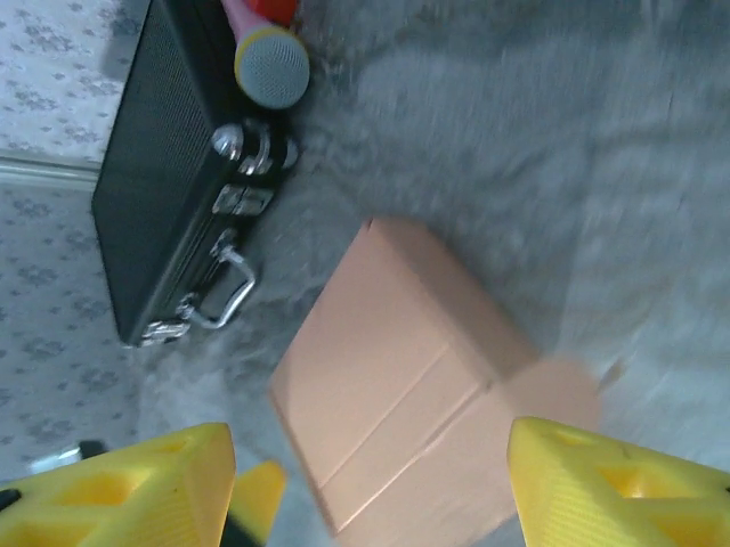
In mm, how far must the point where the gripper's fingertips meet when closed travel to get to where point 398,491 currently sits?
135

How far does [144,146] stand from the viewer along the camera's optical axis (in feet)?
1.28

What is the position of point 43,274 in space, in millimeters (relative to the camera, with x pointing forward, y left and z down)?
(675, 494, 0)

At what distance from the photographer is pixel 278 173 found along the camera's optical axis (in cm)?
33.0

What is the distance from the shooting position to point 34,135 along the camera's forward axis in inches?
26.46

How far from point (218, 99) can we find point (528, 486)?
300 millimetres

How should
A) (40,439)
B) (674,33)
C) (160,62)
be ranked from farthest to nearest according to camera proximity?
(40,439), (160,62), (674,33)

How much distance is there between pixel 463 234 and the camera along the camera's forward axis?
9.17 inches

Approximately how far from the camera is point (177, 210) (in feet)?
1.11

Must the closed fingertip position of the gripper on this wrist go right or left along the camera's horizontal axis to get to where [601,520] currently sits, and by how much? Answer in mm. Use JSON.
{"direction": "right", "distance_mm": 30}

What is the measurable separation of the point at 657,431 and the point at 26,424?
0.72 meters

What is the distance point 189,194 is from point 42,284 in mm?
506

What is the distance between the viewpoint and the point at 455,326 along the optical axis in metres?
0.19

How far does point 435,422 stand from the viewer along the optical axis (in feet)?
0.63

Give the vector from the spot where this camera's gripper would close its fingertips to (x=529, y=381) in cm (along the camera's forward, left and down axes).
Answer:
(8.5, -6.4, 0.8)

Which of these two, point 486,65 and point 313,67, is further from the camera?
point 313,67

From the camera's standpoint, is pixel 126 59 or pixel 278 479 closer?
pixel 278 479

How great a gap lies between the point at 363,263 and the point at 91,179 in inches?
28.89

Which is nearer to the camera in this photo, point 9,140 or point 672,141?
point 672,141

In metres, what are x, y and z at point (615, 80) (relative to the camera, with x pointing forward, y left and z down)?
(0.179, -0.101, -0.079)

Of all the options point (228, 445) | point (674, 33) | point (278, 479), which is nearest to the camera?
point (228, 445)

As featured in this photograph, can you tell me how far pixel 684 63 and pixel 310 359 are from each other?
22.0 cm

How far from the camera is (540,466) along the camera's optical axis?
0.256 feet

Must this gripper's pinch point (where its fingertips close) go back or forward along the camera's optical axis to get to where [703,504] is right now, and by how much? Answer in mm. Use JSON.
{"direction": "back", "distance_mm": 34}

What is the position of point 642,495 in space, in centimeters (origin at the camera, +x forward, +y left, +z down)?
(7.2, -4.5, 3.6)

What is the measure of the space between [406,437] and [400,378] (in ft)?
0.09

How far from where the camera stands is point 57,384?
2.061 feet
